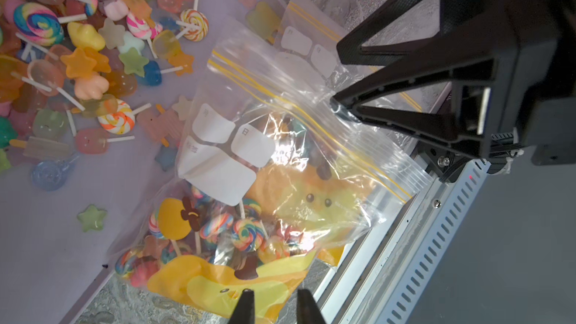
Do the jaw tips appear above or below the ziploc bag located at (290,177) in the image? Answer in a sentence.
The jaw tips appear below the ziploc bag located at (290,177) in the image.
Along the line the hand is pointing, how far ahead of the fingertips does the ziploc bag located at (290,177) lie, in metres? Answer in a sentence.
Moving straight along its axis, the tool tip reaches the level of the ziploc bag located at (290,177) after 0.089 m.
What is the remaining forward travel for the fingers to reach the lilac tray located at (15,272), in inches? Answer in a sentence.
Along the tool axis, the lilac tray located at (15,272) sits beyond the tool tip by 3.0 in.
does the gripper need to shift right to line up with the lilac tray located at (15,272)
Nope.
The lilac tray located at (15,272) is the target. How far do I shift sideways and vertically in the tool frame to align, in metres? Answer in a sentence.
Move the gripper 0.207 m to the left and 0.074 m down.
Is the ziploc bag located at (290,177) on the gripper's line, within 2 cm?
Yep.
